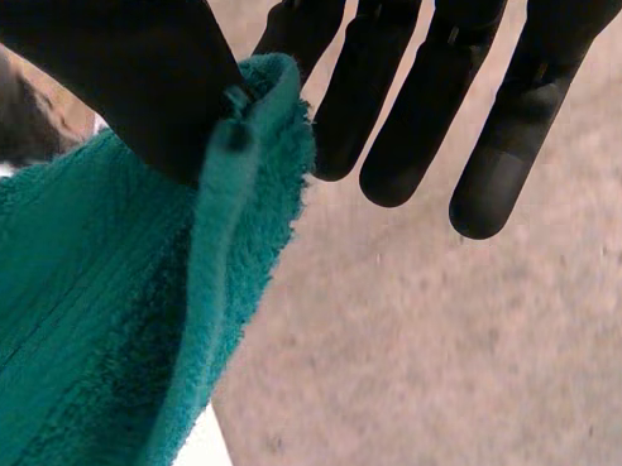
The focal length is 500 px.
Prompt: Determine whether point (333, 308) or point (617, 188) is closer to the camera.
Response: point (617, 188)

Prompt: Determine whether point (454, 369) or point (532, 96) is closer to the camera.
Response: point (532, 96)

Prompt: Determine whether point (323, 442) or point (609, 416) is closer to the camera.
Response: point (609, 416)

